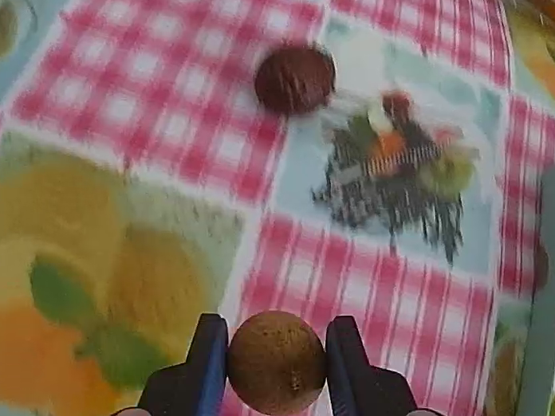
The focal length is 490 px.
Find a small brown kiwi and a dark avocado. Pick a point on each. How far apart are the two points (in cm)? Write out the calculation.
Small brown kiwi: pixel (277, 362), depth ≈ 10.2 cm
Dark avocado: pixel (295, 79), depth ≈ 19.4 cm
Gap across the image ≈ 8.4 cm
Depth gap = 19.4 - 10.2 = 9.2 cm
Distance = √(gap across the image² + depth gap²) = √(8.4² + 9.2²) = 12.5 cm
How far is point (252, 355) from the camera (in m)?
0.10
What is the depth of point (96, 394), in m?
0.15
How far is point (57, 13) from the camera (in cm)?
20.3
